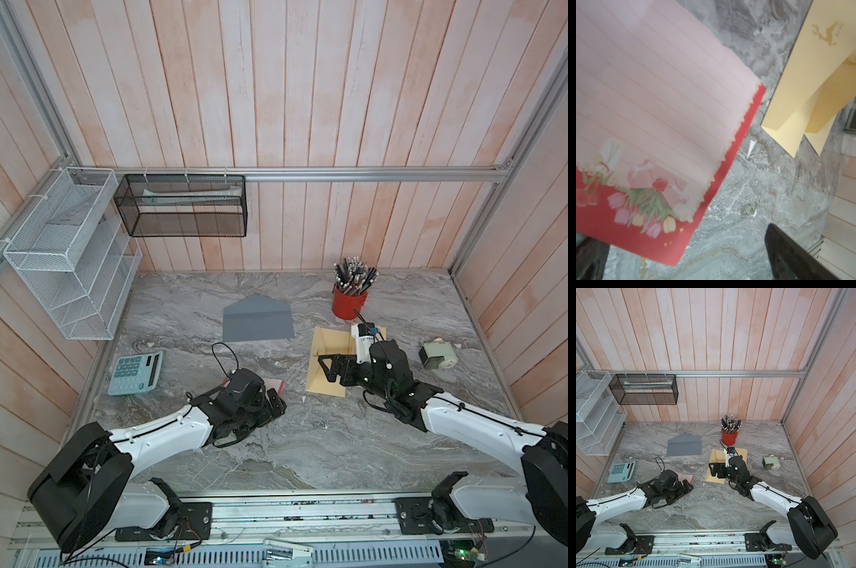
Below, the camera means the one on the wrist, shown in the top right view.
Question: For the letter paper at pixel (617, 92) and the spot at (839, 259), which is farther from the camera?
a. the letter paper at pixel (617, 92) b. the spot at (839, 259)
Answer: b. the spot at (839, 259)

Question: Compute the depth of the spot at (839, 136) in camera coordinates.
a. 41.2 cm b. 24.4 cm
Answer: a. 41.2 cm

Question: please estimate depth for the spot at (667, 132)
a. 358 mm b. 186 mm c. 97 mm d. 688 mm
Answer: c. 97 mm

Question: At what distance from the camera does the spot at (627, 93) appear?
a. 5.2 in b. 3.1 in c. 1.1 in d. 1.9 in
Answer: b. 3.1 in

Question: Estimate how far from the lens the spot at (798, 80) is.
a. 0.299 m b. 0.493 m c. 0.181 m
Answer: c. 0.181 m

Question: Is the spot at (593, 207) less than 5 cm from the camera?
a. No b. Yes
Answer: a. No

